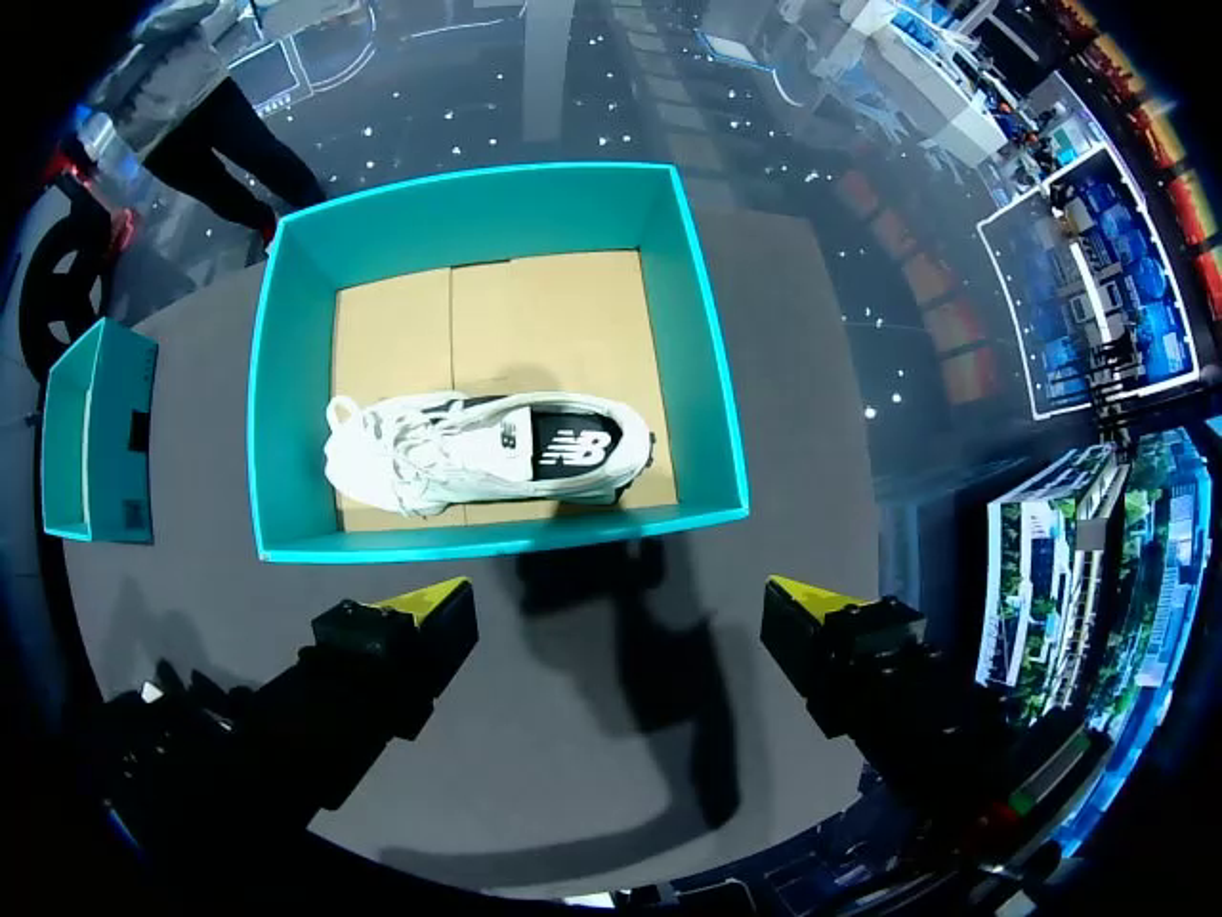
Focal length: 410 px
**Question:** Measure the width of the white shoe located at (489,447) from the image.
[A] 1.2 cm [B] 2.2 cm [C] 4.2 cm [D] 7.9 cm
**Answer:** [D] 7.9 cm

